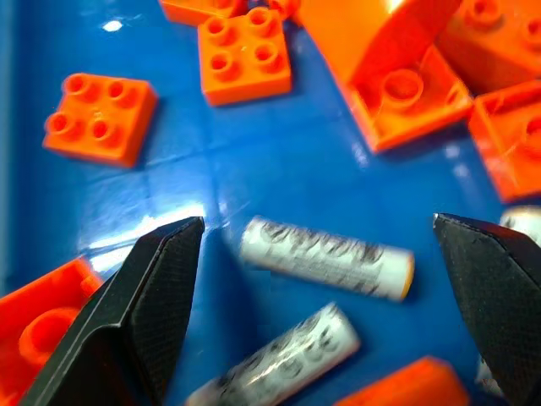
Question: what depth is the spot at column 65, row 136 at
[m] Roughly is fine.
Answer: About 0.11 meters

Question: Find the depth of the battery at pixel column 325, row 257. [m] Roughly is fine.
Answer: About 0.10 meters

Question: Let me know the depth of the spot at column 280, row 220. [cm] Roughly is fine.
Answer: About 11 centimeters

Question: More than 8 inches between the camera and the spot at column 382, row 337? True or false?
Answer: False

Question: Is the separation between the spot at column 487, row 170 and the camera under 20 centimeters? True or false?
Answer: True

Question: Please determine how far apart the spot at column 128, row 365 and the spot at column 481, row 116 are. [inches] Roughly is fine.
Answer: About 5 inches

